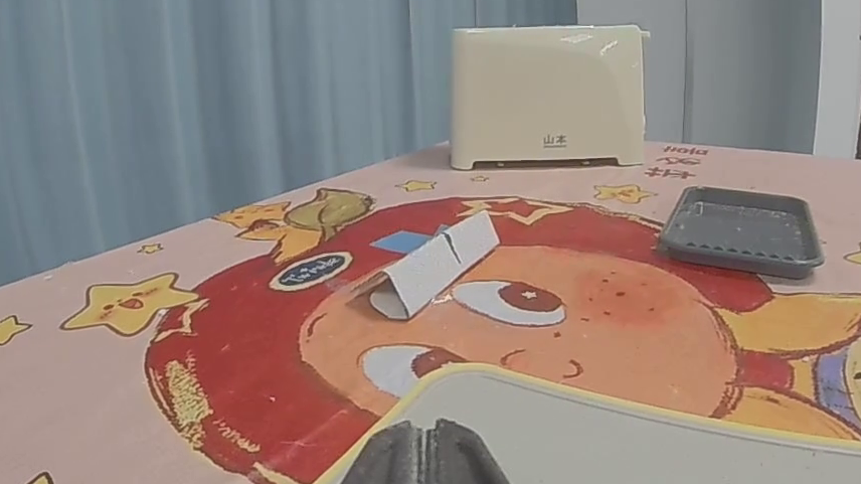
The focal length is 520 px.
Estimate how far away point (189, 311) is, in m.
0.28
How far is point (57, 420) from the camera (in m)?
0.18
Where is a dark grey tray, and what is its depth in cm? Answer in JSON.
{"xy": [753, 231], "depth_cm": 32.2}
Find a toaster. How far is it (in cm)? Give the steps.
Position in the image: (532, 92)
Endpoints: (452, 98), (644, 95)
Span in pixels = sqrt((644 - 452)**2 + (98 - 95)**2) = 192 px
True span ~ 22.0 cm
Depth = focal length * true span / span in pixels = 520 * 22.0 / 192 = 59.6 cm
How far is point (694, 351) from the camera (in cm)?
21.9
